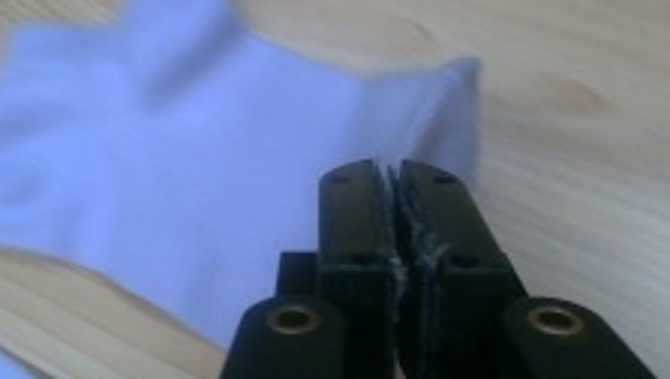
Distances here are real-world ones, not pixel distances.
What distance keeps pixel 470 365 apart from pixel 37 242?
13.9 centimetres

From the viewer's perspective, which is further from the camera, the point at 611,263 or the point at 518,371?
the point at 611,263

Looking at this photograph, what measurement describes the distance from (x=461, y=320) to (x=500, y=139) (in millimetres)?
108

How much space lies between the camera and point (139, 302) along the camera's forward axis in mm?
169

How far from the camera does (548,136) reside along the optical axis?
17.5 centimetres

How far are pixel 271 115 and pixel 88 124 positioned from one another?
54 mm

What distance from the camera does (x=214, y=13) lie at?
195mm

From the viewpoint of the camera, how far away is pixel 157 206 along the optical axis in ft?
0.586

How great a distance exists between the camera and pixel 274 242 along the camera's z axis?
0.562ft

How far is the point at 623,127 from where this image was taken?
17.4cm

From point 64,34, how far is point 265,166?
81 mm

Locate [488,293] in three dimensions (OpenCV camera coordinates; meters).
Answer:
(0.017, 0.012, 0.075)

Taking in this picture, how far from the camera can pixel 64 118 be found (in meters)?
0.190

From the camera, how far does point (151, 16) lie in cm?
20.0

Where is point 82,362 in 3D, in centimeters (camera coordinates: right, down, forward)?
(-6.4, 4.4, 16.5)

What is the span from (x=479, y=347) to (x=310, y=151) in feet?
0.362

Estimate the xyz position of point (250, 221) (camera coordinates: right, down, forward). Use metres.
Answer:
(-0.023, 0.008, 0.174)

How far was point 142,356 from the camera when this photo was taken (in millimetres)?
164

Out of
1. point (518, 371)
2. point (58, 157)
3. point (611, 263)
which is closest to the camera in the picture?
point (518, 371)

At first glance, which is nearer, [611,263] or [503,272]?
[503,272]

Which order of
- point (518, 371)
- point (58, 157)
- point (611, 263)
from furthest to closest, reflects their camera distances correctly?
point (58, 157)
point (611, 263)
point (518, 371)

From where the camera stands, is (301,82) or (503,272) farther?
(301,82)

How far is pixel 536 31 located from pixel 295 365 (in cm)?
15.1
